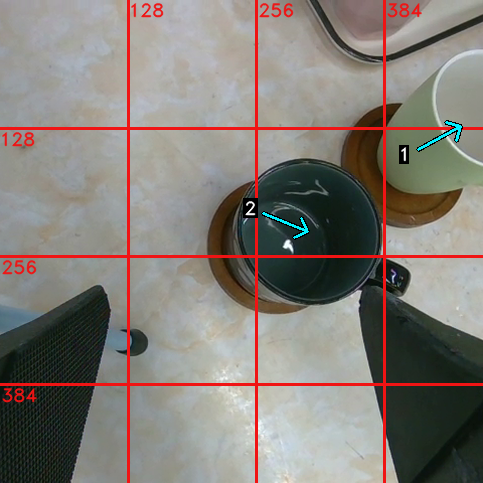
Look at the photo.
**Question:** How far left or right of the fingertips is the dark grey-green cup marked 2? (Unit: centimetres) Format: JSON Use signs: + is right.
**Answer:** {"right_cm": 5.9}

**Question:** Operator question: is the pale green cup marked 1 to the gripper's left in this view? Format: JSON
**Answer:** {"value": false}

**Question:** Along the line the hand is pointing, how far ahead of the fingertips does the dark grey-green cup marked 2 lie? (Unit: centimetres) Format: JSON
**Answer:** {"value_cm": 15.0}

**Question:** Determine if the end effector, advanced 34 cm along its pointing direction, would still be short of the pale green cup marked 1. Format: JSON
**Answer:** {"value": false}

